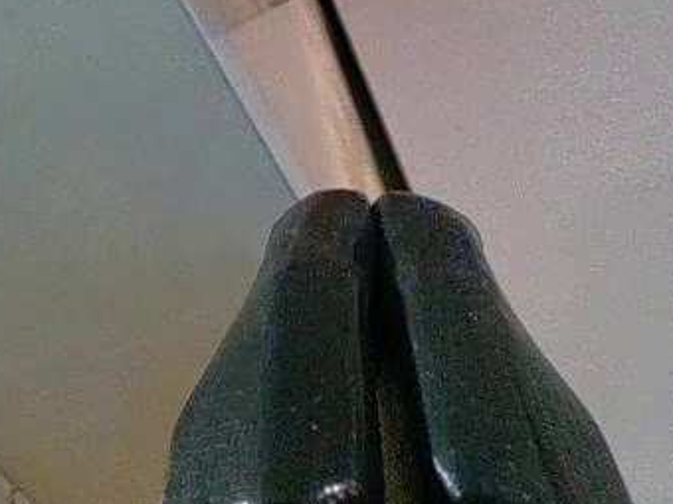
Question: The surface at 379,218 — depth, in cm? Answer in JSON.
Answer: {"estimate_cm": 8.8}

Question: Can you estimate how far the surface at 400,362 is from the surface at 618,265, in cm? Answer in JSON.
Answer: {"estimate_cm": 22.7}

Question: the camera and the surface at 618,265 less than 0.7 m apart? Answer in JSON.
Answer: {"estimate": true}

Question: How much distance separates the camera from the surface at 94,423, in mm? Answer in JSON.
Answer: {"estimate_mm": 163}

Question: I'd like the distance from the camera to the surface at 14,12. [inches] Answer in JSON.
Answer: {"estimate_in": 4.4}

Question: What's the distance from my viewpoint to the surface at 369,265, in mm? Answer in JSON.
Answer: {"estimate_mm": 83}

